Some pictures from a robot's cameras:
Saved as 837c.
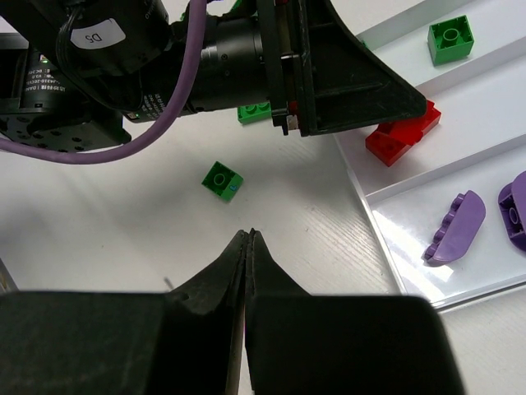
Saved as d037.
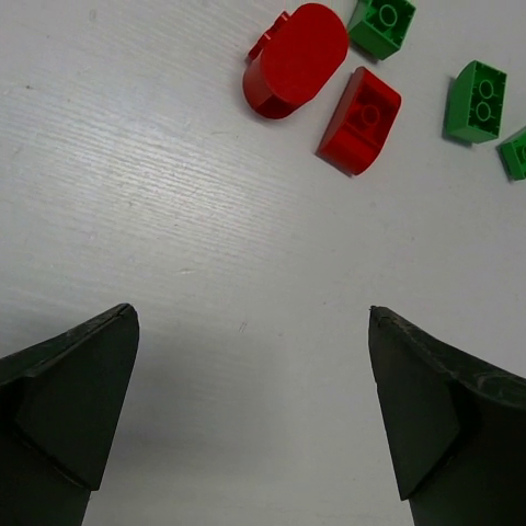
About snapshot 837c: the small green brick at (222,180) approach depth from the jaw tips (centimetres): 16.9
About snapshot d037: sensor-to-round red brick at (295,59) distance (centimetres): 23.4
